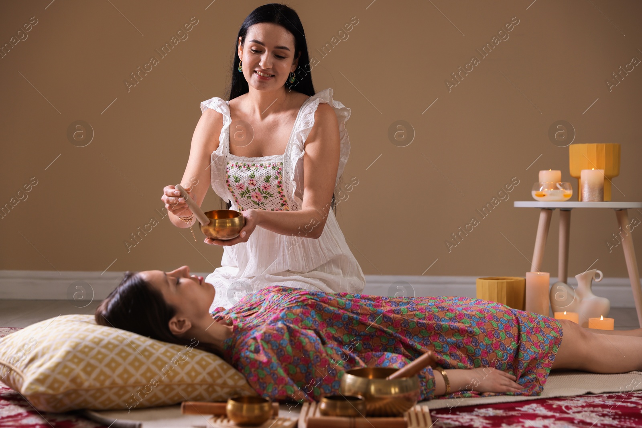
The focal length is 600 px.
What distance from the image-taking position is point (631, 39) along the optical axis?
3566mm

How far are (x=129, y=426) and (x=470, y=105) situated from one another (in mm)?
2878

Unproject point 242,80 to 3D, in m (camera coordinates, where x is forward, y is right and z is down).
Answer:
(2.35, -0.31, -0.52)

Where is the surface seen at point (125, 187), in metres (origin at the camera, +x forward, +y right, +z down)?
(3.77, -1.23, -0.17)

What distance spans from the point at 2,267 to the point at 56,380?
2837 millimetres

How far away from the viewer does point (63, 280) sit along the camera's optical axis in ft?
12.6

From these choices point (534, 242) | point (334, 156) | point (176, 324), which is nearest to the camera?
point (176, 324)

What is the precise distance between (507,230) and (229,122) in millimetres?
2101

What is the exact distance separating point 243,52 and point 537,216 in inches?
89.1

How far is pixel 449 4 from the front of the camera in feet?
12.0

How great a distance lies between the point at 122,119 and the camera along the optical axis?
12.3 feet

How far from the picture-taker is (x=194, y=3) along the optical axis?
3729 millimetres

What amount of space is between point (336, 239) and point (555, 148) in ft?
6.57

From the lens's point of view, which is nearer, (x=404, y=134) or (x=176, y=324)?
(x=176, y=324)

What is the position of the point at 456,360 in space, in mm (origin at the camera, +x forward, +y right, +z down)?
(1762, 396, 429)

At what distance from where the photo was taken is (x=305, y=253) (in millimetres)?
2141

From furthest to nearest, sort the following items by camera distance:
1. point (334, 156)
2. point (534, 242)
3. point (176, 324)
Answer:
point (534, 242) → point (334, 156) → point (176, 324)

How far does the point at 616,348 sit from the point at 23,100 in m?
3.57

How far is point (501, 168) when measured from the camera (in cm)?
365

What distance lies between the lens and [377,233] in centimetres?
373

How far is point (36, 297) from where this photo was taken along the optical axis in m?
3.83

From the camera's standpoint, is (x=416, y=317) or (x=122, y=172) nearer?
(x=416, y=317)

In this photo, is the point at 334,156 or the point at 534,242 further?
the point at 534,242
